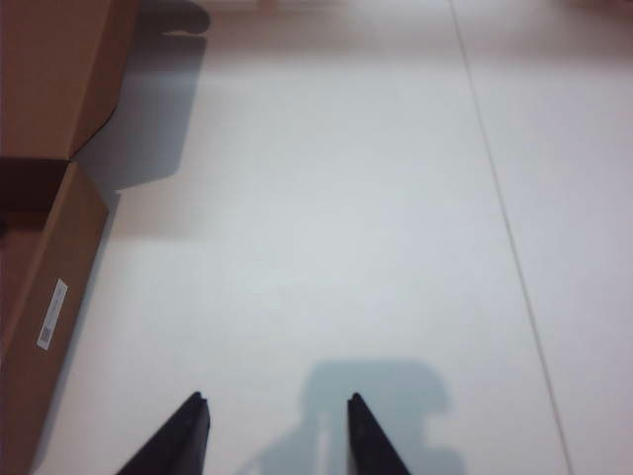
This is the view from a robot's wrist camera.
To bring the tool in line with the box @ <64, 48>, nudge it left.
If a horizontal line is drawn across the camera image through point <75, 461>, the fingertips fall above it.
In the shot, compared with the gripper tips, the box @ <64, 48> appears higher.
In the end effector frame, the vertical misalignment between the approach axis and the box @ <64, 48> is 0.9 inches up.
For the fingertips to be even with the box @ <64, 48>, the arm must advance 11.8 inches.
